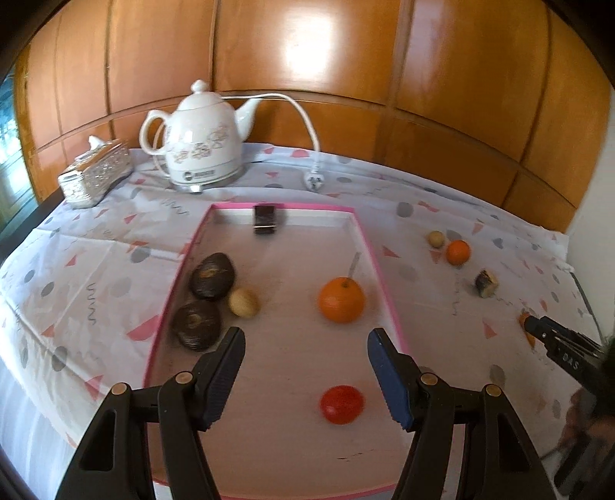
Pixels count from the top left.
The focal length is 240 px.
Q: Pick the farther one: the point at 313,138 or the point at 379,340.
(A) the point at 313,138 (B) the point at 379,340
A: A
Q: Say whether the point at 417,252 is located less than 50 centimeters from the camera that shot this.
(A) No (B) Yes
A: B
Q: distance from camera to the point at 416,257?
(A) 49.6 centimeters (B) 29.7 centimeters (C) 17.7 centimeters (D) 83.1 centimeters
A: B
